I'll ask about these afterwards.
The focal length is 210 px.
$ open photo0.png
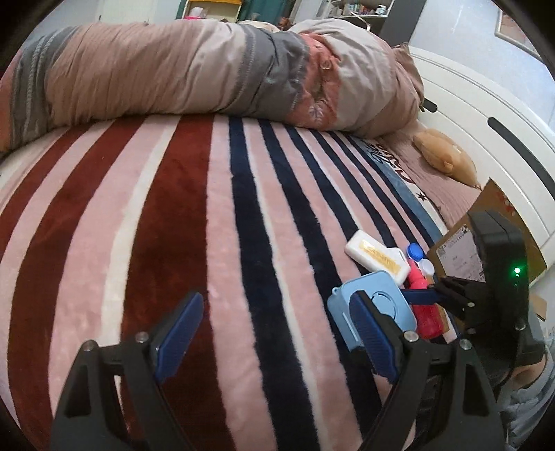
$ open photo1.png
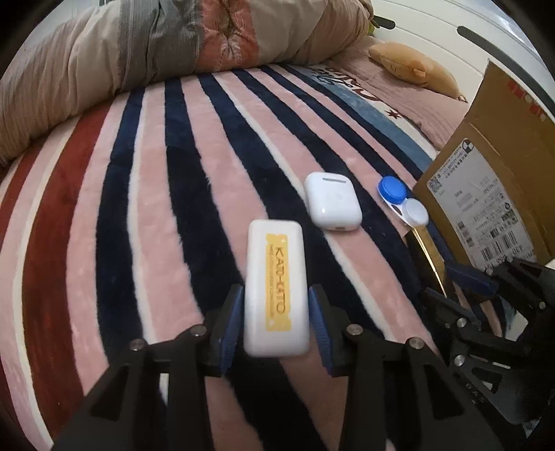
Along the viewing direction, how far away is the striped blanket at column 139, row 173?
approx. 0.161 meters
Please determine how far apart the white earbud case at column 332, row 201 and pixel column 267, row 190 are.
approx. 0.052 meters
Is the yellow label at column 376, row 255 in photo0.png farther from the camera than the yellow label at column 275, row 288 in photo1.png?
yes
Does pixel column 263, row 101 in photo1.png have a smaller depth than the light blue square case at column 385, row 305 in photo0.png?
no
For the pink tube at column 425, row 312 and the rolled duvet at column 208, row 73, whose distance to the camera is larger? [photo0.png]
the rolled duvet
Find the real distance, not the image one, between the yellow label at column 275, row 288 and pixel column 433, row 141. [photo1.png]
approx. 0.385 meters
